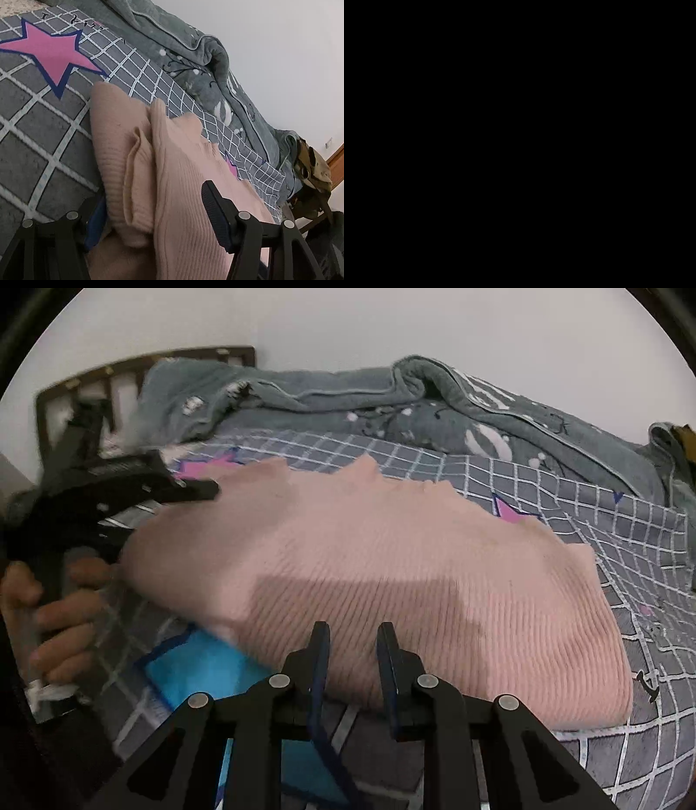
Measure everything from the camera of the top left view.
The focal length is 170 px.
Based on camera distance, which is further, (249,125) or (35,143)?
(249,125)

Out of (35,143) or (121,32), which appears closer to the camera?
(35,143)

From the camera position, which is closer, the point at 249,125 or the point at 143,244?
the point at 143,244

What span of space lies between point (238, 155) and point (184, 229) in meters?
0.486

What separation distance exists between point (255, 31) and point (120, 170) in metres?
0.981

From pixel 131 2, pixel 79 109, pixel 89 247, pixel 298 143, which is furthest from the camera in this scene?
pixel 298 143

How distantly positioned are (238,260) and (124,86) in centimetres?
25.9

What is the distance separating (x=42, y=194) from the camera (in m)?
0.070

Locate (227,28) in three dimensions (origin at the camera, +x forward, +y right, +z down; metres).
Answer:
(0.686, 0.307, -0.579)

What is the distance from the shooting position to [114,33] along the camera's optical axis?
298 mm

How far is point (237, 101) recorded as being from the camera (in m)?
0.539

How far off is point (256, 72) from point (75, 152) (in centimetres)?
97.5

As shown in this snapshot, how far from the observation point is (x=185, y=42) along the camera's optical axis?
0.424m

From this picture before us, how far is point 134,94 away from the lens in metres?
0.258

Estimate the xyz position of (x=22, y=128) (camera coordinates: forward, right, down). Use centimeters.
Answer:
(7.7, -10.1, -0.8)

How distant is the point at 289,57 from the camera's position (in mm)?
729

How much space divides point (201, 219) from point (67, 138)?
115 millimetres

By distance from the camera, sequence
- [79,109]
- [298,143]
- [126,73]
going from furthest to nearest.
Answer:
1. [298,143]
2. [126,73]
3. [79,109]

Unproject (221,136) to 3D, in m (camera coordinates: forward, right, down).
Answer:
(0.468, 0.145, -0.010)

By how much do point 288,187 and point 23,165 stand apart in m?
0.942

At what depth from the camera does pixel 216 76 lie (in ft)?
1.622

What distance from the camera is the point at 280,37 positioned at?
0.670 m

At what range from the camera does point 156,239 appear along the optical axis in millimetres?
85
